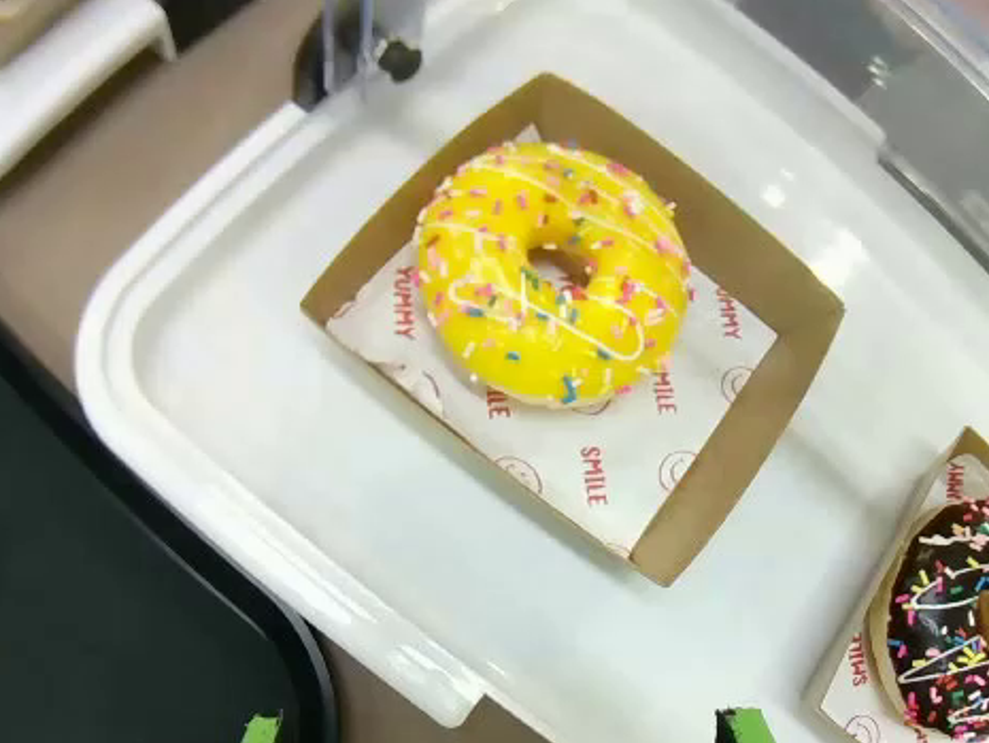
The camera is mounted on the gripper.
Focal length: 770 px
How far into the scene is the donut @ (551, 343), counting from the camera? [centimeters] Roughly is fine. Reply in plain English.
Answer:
From the viewpoint of this photo, the donut @ (551, 343) is 23 cm away.
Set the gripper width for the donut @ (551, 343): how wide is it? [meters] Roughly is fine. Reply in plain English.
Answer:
The donut @ (551, 343) is approximately 0.09 m in width.
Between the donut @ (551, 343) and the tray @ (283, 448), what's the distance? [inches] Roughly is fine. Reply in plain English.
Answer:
The donut @ (551, 343) and the tray @ (283, 448) are 4 in apart.
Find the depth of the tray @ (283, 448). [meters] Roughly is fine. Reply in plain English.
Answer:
The distance between the lens and the tray @ (283, 448) is 0.24 m.
